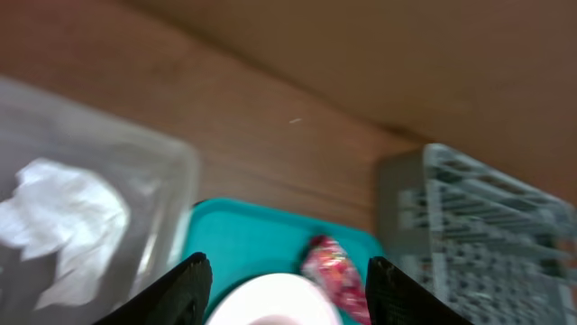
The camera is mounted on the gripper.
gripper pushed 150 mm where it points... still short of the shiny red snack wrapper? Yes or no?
Yes
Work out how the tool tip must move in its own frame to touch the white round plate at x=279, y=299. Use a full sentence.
The move that takes the tool tip to the white round plate, in its own frame, is 11 mm left, 225 mm down and 170 mm forward.
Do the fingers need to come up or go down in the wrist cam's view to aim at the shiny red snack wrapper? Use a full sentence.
To face the shiny red snack wrapper head-on, the arm should shift in its camera frame down.
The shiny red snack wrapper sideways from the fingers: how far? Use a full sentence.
The left/right displacement of the shiny red snack wrapper relative to the tool tip is 49 mm right.
